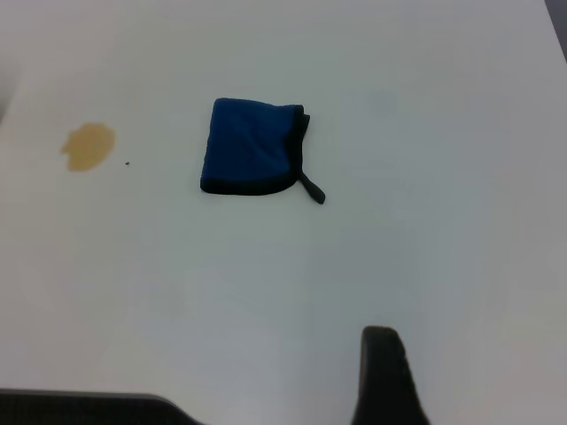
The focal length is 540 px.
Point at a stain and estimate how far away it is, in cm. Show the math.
Location: (89, 145)
Endpoints: (68, 158), (113, 131)
Size in pixels = √((113 - 68)² + (158 - 131)²) = 52 px
Actual size ≈ 5.7 cm
Distance = focal length × actual size / size in pixels = 540 × 5.7 / 52 = 59.2 cm
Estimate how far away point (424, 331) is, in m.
0.484
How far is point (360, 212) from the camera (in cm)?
55.3
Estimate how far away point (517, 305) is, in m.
0.498
